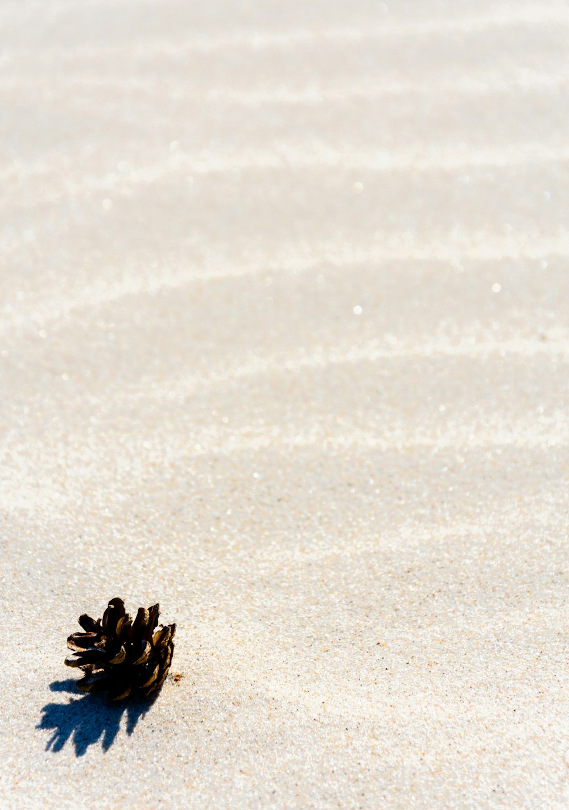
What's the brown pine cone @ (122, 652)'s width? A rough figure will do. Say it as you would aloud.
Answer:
four centimetres
